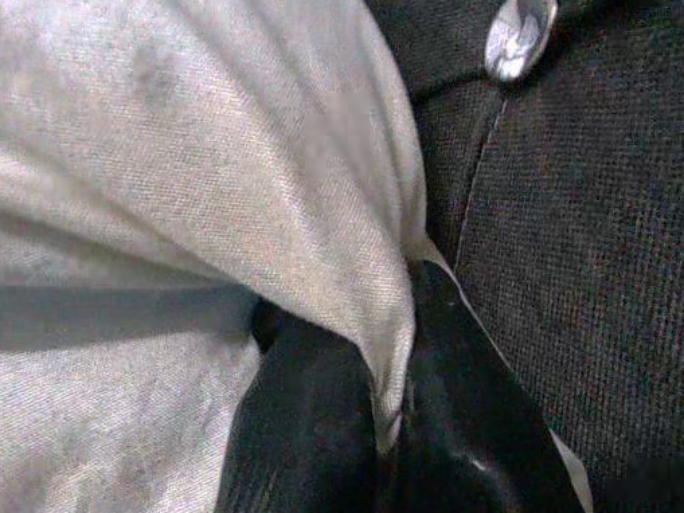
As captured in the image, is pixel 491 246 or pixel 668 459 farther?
pixel 491 246

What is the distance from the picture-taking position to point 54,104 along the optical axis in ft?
0.20

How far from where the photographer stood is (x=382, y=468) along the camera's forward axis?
69 millimetres

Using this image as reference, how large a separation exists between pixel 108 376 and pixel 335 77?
0.181 feet

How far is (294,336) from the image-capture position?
0.07 m

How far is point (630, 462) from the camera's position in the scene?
86mm

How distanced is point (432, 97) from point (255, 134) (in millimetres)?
66

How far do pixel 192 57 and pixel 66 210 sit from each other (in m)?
0.02

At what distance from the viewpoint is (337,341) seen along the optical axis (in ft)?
0.22

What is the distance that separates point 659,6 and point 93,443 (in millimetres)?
102

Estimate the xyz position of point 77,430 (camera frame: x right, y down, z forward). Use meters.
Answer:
(-0.036, 0.024, 0.074)

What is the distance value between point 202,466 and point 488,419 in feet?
0.14

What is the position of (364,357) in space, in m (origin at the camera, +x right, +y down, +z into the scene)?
(0.003, 0.012, 0.067)

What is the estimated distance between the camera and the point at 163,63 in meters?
0.06

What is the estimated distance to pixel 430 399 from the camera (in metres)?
0.06

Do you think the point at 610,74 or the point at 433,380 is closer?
the point at 433,380

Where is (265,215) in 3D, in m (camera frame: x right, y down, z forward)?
(-0.009, -0.005, 0.064)

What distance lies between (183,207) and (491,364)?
1.63 inches

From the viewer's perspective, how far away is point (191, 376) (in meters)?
0.08

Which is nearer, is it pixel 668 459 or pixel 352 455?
pixel 352 455

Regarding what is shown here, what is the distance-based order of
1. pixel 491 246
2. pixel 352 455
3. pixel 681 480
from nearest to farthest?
1. pixel 352 455
2. pixel 681 480
3. pixel 491 246

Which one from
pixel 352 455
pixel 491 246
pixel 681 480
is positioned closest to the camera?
pixel 352 455

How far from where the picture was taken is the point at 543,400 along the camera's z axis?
97mm
